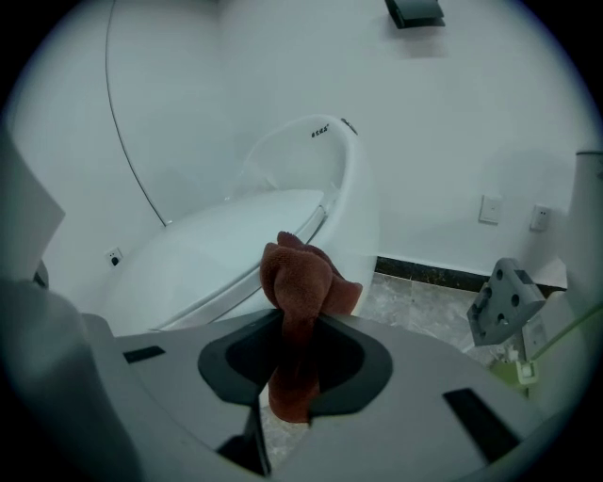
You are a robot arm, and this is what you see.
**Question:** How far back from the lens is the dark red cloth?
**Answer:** 0.090 meters

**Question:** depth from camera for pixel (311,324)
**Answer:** 0.086 meters

